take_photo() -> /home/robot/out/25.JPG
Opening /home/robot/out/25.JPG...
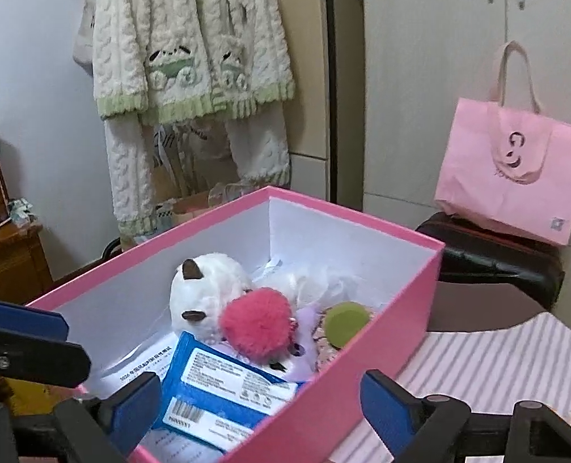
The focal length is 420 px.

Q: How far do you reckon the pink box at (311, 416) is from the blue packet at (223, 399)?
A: ~9.1 cm
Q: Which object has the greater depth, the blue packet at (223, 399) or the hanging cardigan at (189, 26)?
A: the hanging cardigan
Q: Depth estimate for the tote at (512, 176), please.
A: The depth is 79.7 cm.
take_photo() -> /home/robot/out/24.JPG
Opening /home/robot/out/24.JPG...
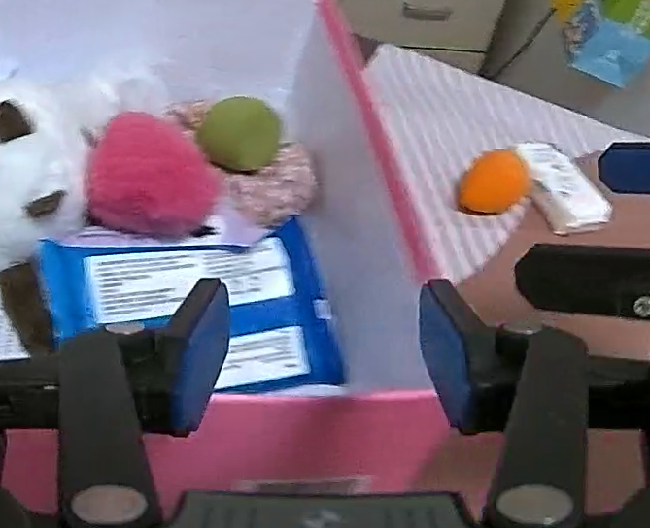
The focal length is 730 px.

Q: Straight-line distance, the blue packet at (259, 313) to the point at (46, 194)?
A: Estimated: 10.8 cm.
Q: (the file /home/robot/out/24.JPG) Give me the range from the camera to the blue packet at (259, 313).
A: Close to 32.6 cm.
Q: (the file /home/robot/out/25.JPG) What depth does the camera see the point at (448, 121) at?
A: It's roughly 94.8 cm from the lens.
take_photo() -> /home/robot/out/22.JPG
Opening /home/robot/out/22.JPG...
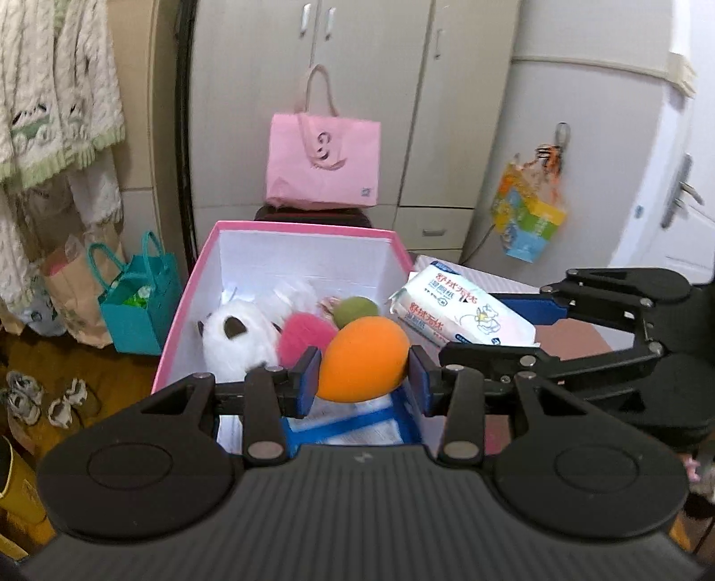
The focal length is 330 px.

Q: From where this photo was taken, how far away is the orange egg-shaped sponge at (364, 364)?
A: 13.7 cm from the camera.
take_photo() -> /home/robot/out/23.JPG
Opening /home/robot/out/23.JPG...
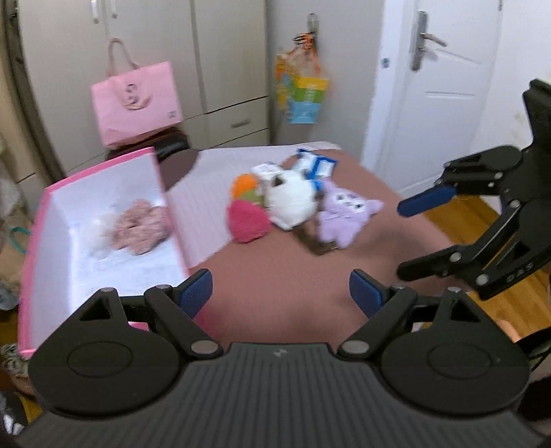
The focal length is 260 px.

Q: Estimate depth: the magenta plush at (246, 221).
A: It's about 35.5 cm away.
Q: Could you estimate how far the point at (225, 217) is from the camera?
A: It's about 41.2 cm away.
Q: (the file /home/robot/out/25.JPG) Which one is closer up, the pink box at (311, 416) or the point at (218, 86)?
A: the pink box at (311, 416)
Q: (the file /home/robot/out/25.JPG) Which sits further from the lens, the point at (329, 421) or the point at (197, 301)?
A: The point at (197, 301) is further.
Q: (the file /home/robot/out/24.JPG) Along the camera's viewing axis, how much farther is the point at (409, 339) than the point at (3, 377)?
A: Just about 18.0 cm.
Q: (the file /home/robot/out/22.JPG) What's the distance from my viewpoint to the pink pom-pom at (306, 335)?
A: That's 27.8 cm.
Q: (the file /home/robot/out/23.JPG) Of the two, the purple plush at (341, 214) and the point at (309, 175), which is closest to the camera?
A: The purple plush at (341, 214) sits closer.
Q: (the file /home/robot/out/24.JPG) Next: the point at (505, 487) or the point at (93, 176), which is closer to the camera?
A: The closer one is the point at (505, 487).
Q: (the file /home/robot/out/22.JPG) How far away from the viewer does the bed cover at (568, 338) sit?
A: About 44.7 cm from the camera.
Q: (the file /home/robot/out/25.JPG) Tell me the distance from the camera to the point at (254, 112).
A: 119.0 cm.
